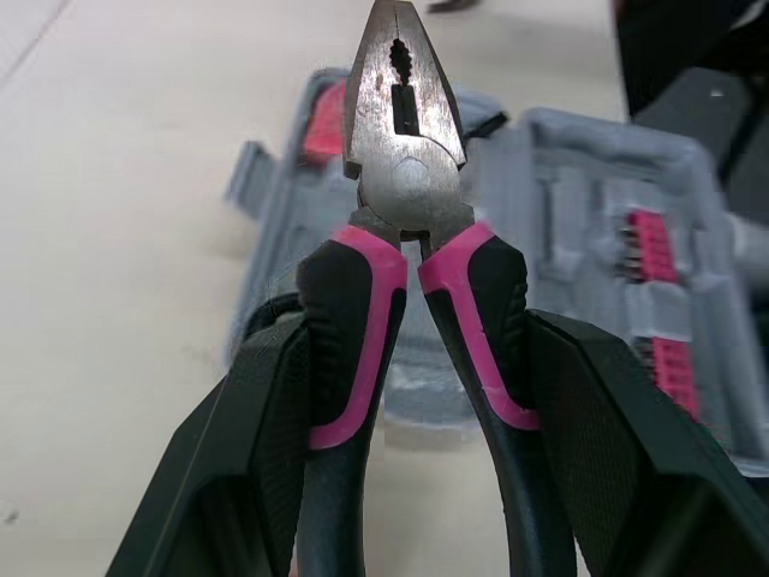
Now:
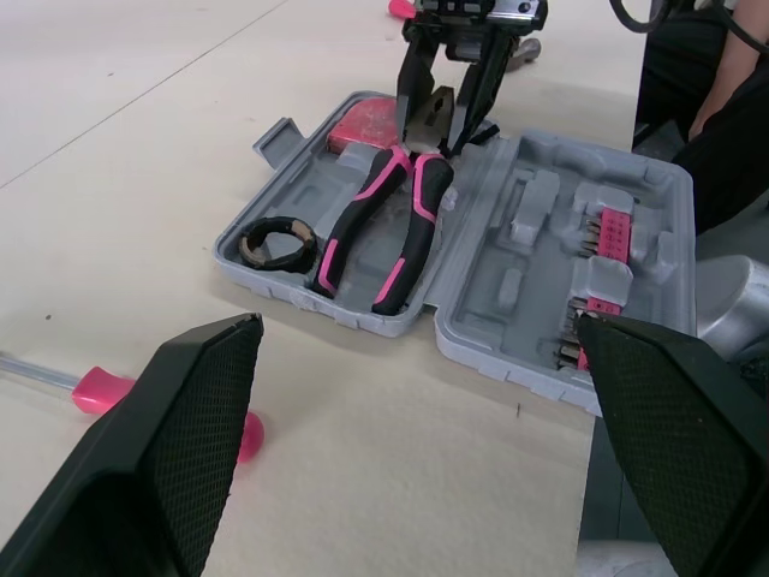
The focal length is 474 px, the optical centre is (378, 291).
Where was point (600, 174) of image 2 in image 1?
[612, 155]
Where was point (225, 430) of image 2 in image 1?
on the gripper
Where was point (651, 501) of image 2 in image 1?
on the gripper
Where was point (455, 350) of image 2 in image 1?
hidden
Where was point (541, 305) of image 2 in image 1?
hidden
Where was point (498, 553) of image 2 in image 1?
out of view
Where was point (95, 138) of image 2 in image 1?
out of view
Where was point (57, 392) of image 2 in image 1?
out of view
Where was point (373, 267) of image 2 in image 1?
[416, 336]
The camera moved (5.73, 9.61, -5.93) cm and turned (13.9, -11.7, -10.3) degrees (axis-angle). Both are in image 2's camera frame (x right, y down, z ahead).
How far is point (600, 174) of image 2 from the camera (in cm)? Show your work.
In image 1: (612, 155)
Lens distortion: small
With the camera's turn undone = (612, 155) rotated by (-13.9, 11.7, 10.3) degrees = (751, 320)
Parallax in x = 751 - 600 = 151 px
Pixels from centre = 751 - 378 = 373 px
Depth = (focal length * move right - pixels from centre * move ahead) / parallax = (474 * 5.73 - 373 * (-5.93)) / 151 = (2716.02 - (-2211.89)) / 151 = 4927.91 / 151 = 32.6 cm
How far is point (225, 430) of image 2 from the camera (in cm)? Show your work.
In image 1: it moves with the camera, so can't triangulate
Depth by eye: about 8.2 cm
